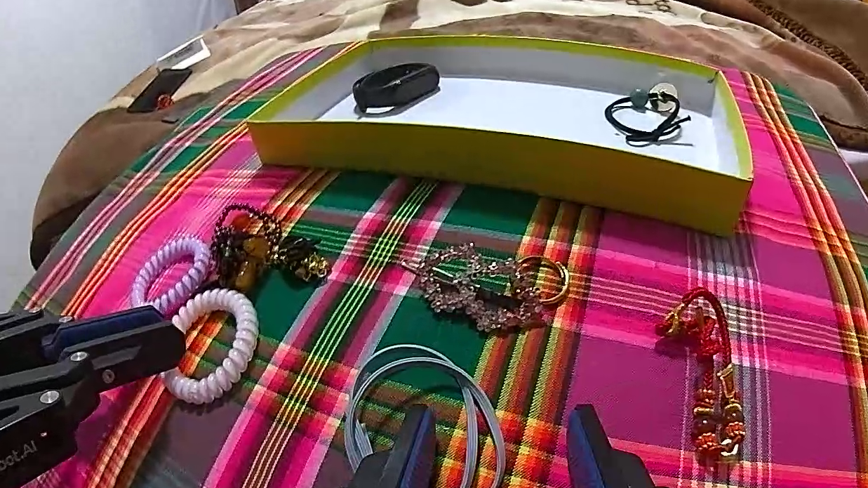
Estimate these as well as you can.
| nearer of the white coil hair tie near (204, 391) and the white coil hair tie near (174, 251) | The white coil hair tie near (204, 391) |
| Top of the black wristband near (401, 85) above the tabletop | 1.9cm |
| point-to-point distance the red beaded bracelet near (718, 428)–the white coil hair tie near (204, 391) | 18.0cm |
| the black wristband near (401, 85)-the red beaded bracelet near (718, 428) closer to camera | The red beaded bracelet |
